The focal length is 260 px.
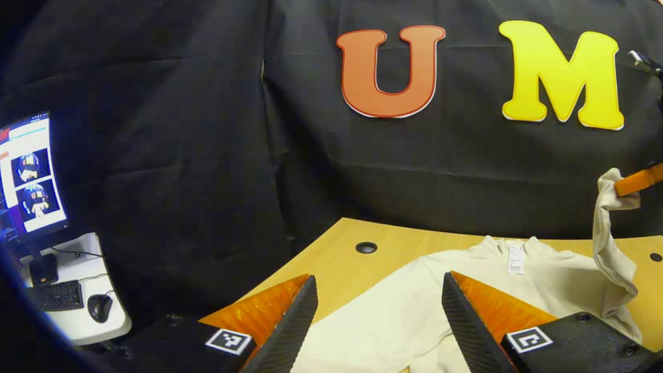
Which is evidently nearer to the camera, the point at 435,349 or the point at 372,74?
the point at 435,349

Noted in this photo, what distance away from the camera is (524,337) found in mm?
56

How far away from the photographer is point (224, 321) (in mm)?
93

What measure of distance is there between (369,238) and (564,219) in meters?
0.52

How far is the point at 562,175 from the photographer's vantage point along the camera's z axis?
0.43 meters

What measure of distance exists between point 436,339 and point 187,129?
76.1cm

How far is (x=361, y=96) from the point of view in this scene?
647 millimetres

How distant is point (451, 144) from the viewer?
56.4 centimetres

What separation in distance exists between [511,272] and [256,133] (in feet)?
2.52

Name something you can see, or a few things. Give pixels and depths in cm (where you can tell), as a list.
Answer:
- cream garment (557, 273): 33.3 cm
- wooden table (330, 263): 52.3 cm
- small white side table (91, 332)
- sleeve (606, 237)
- lit monitor (30, 173)

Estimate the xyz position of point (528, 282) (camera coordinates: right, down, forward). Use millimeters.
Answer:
(340, 210, 338)

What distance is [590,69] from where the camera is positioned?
0.31 m

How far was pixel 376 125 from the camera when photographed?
25.44 inches

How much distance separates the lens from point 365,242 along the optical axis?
1.969 ft

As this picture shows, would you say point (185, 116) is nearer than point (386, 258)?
No

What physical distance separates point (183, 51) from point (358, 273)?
2.542 feet

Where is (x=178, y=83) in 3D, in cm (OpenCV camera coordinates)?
(-44.0, -30.0, 57.1)

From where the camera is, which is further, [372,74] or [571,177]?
[372,74]
